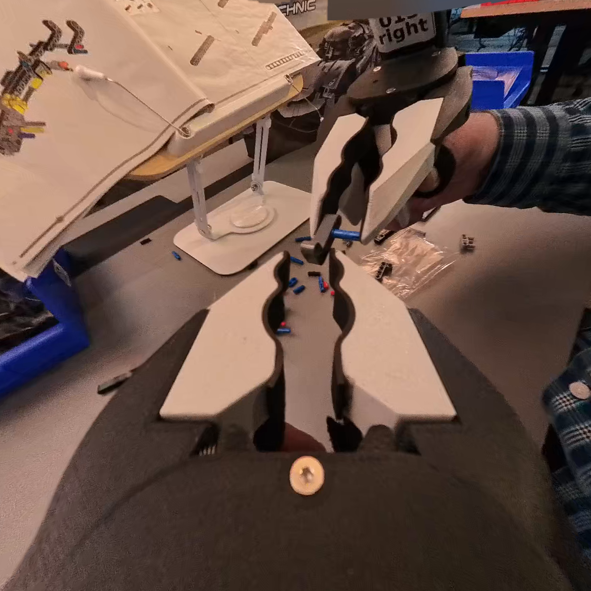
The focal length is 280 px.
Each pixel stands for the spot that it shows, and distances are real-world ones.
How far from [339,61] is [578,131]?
1.729 feet

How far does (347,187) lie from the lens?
0.17 m

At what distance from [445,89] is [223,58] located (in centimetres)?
29.5

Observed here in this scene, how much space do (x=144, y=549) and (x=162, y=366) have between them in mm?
40

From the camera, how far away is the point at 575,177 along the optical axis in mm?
223

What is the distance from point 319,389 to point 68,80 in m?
0.35

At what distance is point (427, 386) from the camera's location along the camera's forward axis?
0.07m

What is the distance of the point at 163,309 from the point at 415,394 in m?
0.36

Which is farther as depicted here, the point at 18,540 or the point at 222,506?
the point at 18,540

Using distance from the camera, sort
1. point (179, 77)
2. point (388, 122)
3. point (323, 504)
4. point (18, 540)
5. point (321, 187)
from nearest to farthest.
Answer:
point (323, 504) → point (321, 187) → point (388, 122) → point (18, 540) → point (179, 77)

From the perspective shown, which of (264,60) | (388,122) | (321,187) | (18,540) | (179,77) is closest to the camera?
(321,187)

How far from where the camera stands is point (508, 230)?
1.167 ft

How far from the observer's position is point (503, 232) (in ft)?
1.17

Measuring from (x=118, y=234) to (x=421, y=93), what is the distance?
1.725 feet

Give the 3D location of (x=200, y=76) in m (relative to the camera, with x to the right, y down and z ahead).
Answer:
(-0.104, -0.244, 0.303)

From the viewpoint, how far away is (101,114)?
250mm

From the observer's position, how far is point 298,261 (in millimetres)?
381

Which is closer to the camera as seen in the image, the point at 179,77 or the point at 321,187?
the point at 321,187

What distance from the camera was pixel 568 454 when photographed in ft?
0.57

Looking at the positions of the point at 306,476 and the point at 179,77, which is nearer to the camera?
the point at 306,476

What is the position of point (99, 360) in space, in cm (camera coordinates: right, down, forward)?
(-22.2, 7.3, 33.4)

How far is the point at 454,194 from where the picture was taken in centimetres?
24.0

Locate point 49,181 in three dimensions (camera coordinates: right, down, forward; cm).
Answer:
(-20.5, -9.6, 23.9)
